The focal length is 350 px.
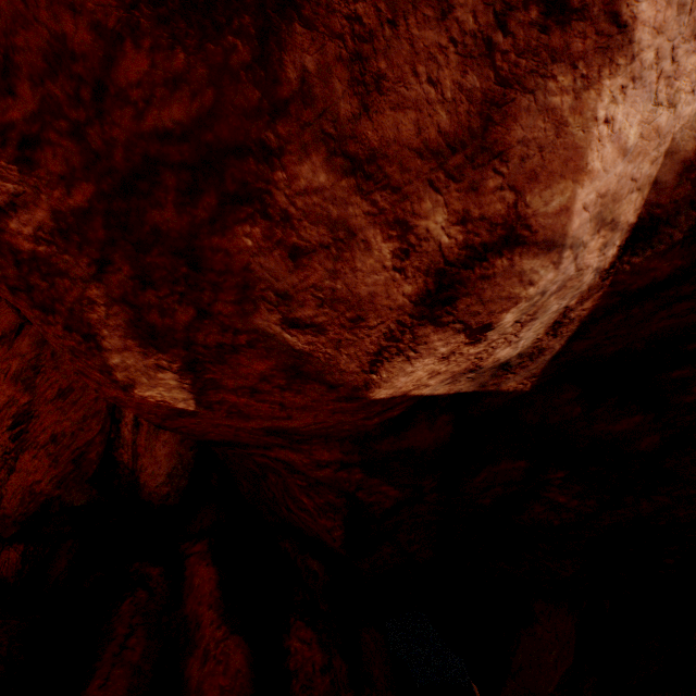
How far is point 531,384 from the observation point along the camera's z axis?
345 cm

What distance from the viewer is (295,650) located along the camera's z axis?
459 cm

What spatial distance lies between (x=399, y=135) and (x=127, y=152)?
141 centimetres

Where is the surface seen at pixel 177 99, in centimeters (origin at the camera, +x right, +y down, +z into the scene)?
(-79, -116, 162)

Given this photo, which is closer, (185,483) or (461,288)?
(461,288)

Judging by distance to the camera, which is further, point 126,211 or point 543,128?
point 126,211

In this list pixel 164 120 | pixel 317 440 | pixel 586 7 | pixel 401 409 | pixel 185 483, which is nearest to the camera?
pixel 586 7

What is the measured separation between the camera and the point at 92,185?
1980 mm

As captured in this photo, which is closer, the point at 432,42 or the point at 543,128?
the point at 432,42

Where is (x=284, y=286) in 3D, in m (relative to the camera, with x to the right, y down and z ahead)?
(-0.39, -0.38, 2.13)

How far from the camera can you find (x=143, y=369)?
2.77 metres

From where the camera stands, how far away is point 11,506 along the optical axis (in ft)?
22.7

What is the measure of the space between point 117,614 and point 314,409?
15.8 feet

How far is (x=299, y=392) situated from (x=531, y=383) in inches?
89.8

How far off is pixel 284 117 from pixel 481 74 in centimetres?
89

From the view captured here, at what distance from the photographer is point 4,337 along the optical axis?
7.26m

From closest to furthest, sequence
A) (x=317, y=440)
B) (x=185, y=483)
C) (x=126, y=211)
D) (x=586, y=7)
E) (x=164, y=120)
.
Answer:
(x=586, y=7)
(x=164, y=120)
(x=126, y=211)
(x=317, y=440)
(x=185, y=483)

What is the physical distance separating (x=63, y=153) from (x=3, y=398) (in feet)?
25.6

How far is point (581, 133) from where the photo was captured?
167 centimetres

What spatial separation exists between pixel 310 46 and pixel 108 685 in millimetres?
6427

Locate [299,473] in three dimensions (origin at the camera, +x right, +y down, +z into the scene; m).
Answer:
(-0.61, 1.58, 4.39)

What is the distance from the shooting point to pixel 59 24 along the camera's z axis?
1.50m

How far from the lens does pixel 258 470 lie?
5.59 meters
